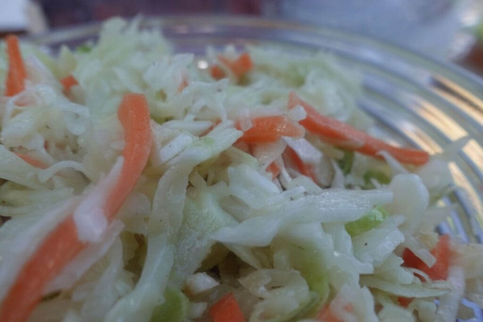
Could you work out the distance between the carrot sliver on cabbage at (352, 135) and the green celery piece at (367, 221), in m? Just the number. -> 0.036
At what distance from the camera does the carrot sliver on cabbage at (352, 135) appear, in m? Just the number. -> 0.174
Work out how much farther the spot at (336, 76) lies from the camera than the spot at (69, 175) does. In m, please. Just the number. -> 0.065
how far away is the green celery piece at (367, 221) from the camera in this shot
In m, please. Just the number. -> 0.144
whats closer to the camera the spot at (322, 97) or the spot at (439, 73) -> spot at (322, 97)
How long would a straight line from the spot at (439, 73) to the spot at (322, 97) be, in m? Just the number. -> 0.056
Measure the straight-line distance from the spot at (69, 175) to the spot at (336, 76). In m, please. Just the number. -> 0.101
